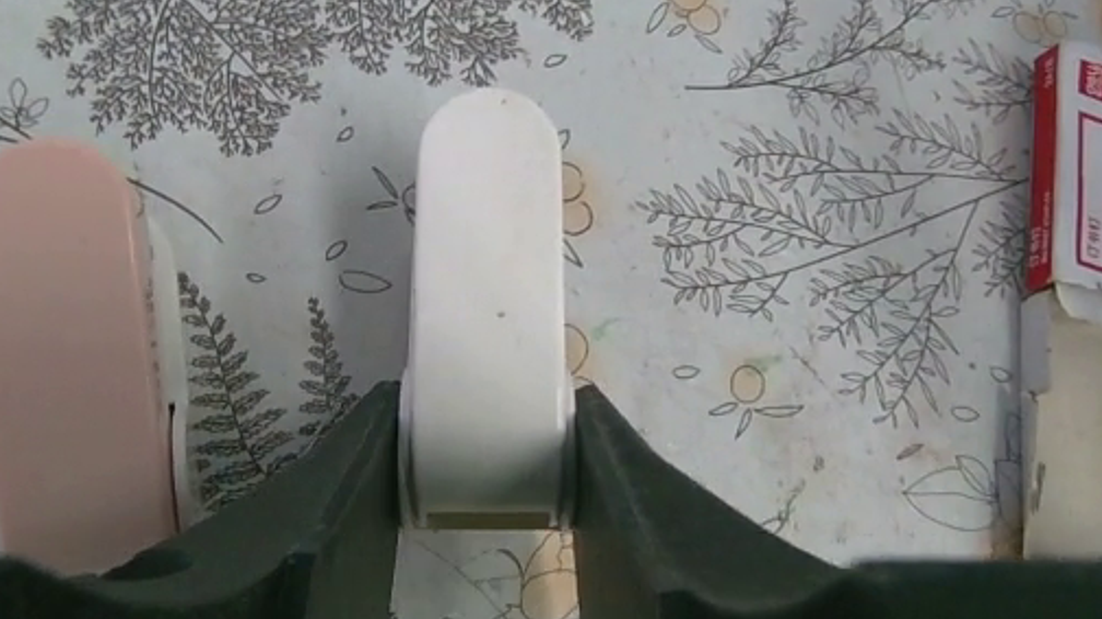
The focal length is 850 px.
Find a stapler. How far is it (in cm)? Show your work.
Position in the image: (490, 246)
Opposite edges: (487, 88), (487, 528)
Span in the image = 528 − 88 = 440 px
Real span ≈ 6.6 cm
Depth = focal length × real span / span in the image = 850 × 6.6 / 440 = 12.8 cm
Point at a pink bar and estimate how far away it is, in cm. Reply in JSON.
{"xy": [66, 335], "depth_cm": 11.3}
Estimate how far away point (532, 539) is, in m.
0.162
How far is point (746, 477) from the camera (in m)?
0.177
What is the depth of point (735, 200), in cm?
19.2
